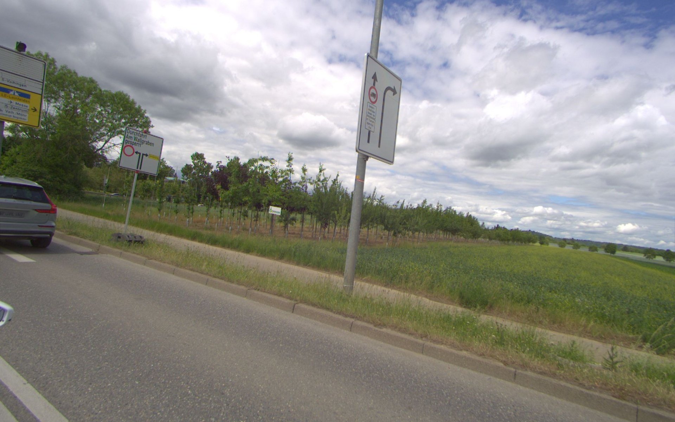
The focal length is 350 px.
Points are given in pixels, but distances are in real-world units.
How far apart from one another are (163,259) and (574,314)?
10820mm

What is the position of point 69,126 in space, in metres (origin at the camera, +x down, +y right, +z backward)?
(-7.76, -23.17, -29.79)

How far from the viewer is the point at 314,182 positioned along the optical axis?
29.7m

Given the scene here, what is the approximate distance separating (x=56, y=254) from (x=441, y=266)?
14631 millimetres

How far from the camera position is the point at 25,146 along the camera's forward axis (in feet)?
103

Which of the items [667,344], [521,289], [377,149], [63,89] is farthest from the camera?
[63,89]

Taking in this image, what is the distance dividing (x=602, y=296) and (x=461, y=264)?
6762 millimetres

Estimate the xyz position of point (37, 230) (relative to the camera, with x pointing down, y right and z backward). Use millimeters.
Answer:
(193, -5953, -6851)

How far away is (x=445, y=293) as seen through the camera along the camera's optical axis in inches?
457

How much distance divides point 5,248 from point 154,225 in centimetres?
1381

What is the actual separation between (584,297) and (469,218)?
69.4m

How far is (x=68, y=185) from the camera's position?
34.4 m

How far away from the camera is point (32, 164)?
31.3m

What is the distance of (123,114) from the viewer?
114ft

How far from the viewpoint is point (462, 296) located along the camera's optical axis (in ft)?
36.5

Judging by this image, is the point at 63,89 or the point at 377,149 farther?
the point at 63,89

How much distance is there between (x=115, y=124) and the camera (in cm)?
3682

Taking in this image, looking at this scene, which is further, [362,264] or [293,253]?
[293,253]

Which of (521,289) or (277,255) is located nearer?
(521,289)

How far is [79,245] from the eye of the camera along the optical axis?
8.87m

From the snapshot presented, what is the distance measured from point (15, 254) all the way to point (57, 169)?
33766 millimetres

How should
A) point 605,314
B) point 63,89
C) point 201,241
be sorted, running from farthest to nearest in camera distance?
point 63,89
point 201,241
point 605,314

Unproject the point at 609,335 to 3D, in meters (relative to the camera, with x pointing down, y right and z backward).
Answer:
(2.96, 7.22, -9.26)
